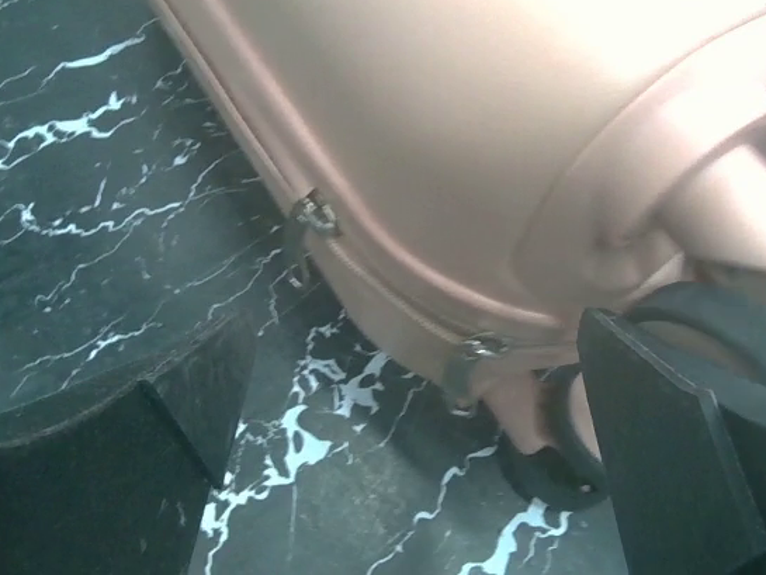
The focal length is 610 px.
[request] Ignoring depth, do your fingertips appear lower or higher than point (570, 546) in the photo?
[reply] Higher.
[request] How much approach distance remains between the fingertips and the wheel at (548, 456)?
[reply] Roughly 0.7 inches.
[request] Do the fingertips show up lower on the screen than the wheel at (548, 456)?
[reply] No.
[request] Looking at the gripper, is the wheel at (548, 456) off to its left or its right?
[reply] Right.
